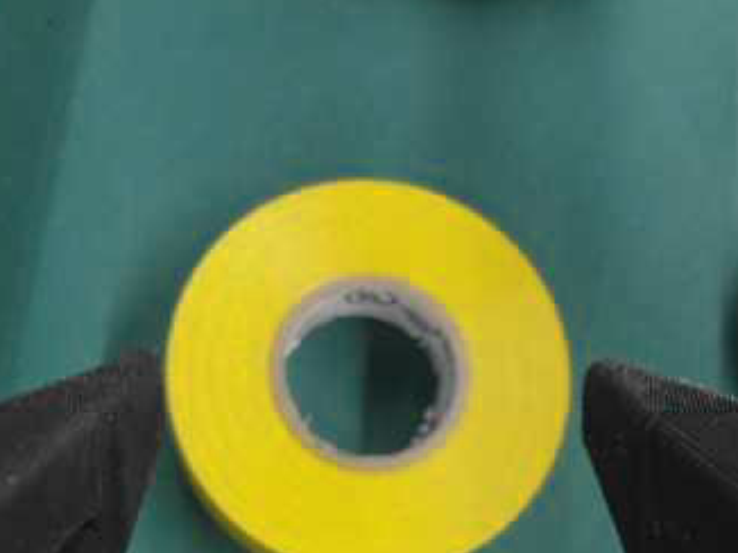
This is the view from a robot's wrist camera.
Operator: camera to the point at [361, 98] distance pls
Measure in cm. Return JSON.
Robot: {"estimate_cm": 29.7}
Operator: camera to the point at [462, 198] distance pls
Measure in cm. Return JSON.
Robot: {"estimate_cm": 29.3}
Operator: camera to the point at [179, 361] distance pls
Measure in cm. Return JSON.
Robot: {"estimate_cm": 25.6}
